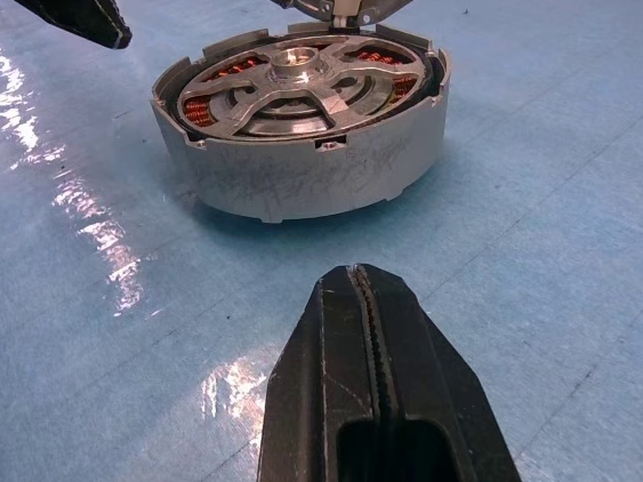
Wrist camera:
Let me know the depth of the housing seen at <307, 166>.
Around 5.1 in.
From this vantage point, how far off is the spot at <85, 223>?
Around 6.8 in.
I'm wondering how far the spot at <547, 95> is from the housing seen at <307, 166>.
Around 5.5 in.
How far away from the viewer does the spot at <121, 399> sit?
Around 4.6 in.
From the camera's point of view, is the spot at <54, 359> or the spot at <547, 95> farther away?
The spot at <547, 95>.
